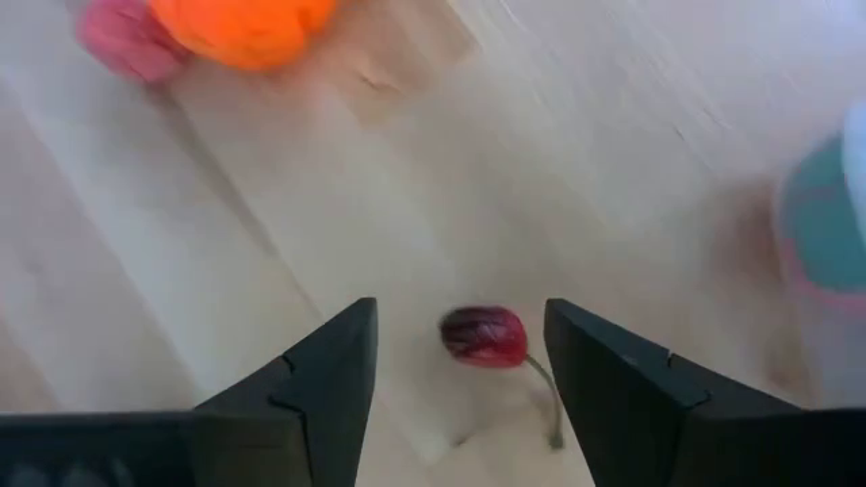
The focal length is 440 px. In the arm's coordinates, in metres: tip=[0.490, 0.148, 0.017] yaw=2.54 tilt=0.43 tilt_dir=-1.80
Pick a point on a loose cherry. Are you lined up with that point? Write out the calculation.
Loose cherry: at (483, 336)
Going straight down, the gripper lands at: (474, 316)
Error right in the picture ≈ 0.003 m
Error up in the picture ≈ -0.004 m
Picture right, in the arm's axes = (cos(yaw), sin(yaw)) = (cos(2.54), sin(2.54)) = (-0.824, 0.566)
Picture up, in the arm's axes = (-sin(yaw), cos(yaw)) = (-0.566, -0.824)
Move = error right · picture right + error up · picture up = 0.003 · (-0.824, 0.566) + (-0.004) · (-0.566, -0.824) = (0.000, 0.005) m
Target = tip + move = (0.490, 0.148) + (0.000, 0.005) = (0.490, 0.153) m
Length of the move = √(0.000² + 0.005²) = 0.005 m
Lined up (within 0.02 m)? 0.005 < 0.02, so yes
